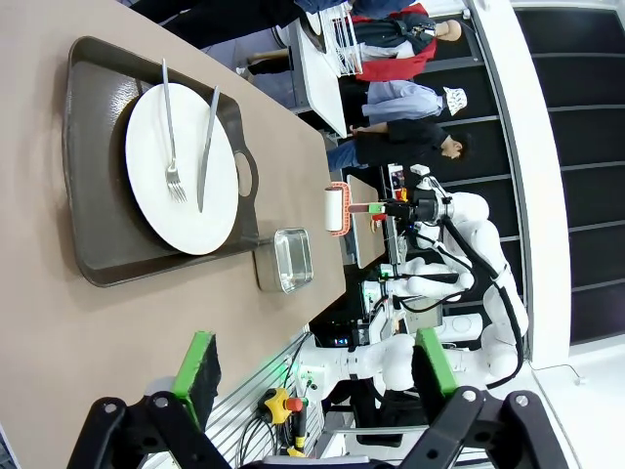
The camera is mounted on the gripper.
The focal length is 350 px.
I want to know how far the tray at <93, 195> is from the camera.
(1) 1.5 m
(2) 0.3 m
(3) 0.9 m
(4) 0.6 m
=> 2
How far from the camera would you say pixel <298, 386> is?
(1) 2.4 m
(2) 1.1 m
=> 2
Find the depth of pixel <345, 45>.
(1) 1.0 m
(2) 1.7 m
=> 2
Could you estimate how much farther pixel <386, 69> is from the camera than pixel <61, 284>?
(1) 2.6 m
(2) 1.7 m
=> 2
